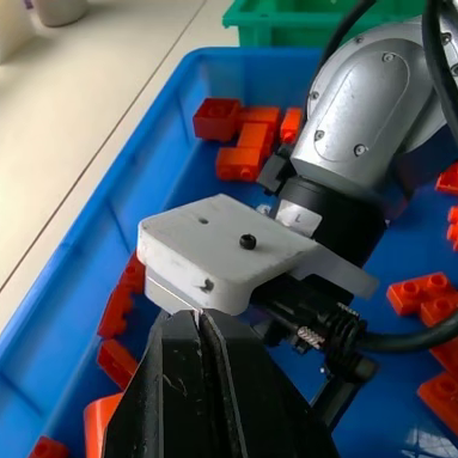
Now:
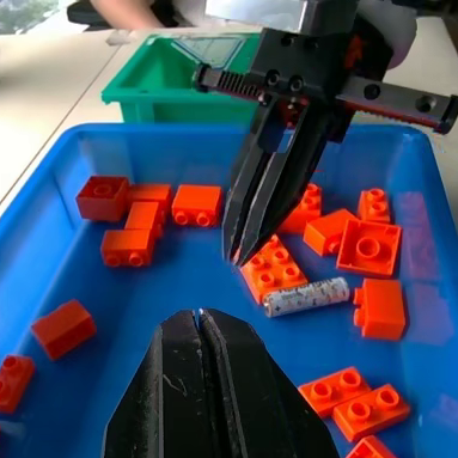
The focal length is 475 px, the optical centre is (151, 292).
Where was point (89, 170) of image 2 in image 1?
[205, 92]
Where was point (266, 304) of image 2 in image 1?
hidden
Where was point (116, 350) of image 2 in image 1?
hidden
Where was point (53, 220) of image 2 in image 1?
[174, 135]
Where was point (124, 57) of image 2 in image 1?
out of view
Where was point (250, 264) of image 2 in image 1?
hidden
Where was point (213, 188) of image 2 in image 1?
hidden
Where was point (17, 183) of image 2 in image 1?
[134, 104]
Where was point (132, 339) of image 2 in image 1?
hidden
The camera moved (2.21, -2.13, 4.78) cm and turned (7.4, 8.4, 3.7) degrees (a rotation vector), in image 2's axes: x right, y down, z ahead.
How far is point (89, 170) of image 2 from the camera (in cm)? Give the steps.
Match in image 1: (205, 92)
Lens distortion: small
Corrected for the turn = (205, 92) rotated by (-7.4, -8.4, -3.7) degrees = (124, 161)
Parallax in x = 124 − 89 = 35 px
Pixels from centre = 124 − 151 = -27 px
Depth = (focal length × move right − pixels from centre × move ahead) / parallax = (475 × 2.21 − (-27) × 4.78) / 35 = (1049.75 − (-129.06)) / 35 = 1178.81 / 35 = 33.7 cm
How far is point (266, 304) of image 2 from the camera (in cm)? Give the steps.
Match in image 1: hidden, so can't triangulate
Estimated depth ≈ 24.9 cm
